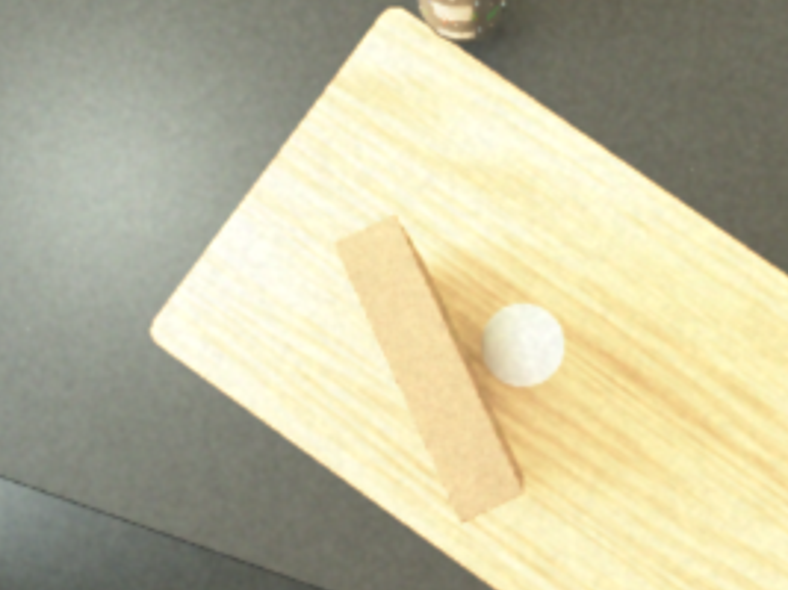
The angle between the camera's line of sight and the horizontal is 83 degrees.
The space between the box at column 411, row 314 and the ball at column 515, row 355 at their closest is 0.9 cm.
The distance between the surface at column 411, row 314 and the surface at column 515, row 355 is 17.8 cm.
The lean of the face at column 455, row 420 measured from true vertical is 90 degrees.
